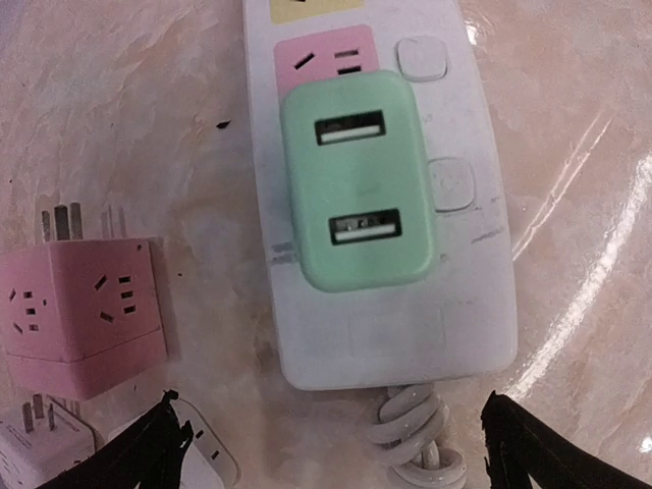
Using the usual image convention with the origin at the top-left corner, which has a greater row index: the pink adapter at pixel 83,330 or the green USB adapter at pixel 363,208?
The pink adapter.
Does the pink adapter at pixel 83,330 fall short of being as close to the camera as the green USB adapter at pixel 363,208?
Yes.
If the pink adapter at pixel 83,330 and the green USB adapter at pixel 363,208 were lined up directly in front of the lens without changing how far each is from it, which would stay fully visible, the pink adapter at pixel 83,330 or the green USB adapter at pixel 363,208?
The green USB adapter.
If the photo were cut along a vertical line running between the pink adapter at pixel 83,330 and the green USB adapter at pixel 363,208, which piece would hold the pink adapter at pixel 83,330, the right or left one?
Left.
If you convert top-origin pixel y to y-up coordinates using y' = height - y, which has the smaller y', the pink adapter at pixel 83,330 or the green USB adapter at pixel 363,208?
The pink adapter.
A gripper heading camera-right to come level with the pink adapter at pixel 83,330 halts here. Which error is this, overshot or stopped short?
Overshot.
